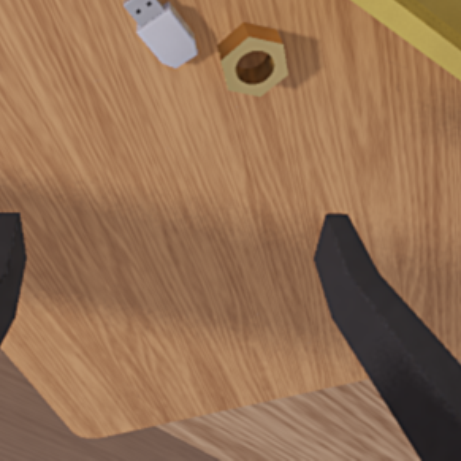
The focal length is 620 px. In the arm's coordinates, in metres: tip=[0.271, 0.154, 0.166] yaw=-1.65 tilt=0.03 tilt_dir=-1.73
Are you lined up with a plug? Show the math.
Plug: pixel (160, 27)
Spot straight below the gripper: (151, 31)
Offset right in the image ≈ 0.004 m
Offset up in the image ≈ 0.001 m
Image right, in the arm's axes = (cos(yaw), sin(yaw)) = (cos(-1.65), sin(-1.65)) = (-0.079, -0.997)
Image up, in the arm's axes = (-sin(yaw), cos(yaw)) = (0.997, -0.079)
Move = offset right × image right + offset up × image up = 0.004 × (-0.079, -0.997) + 0.001 × (0.997, -0.079) = (0.001, -0.004) m
Goal = tip + move = (0.271, 0.154) + (0.001, -0.004) = (0.272, 0.150) m
Length of the move = √(0.001² + (-0.004)²) = 0.004 m
Lined up (within 0.02 m)? 0.004 < 0.02, so yes
